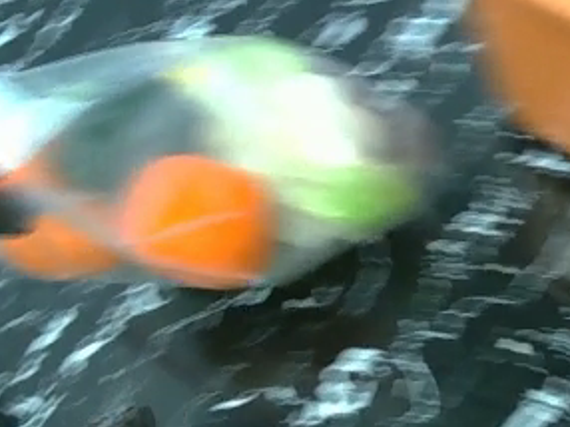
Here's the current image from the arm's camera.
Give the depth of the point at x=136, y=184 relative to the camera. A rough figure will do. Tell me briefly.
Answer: Around 0.38 m.
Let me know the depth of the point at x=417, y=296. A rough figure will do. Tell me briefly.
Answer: About 0.46 m.
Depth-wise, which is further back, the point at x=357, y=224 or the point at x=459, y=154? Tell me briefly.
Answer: Looks like the point at x=459, y=154.
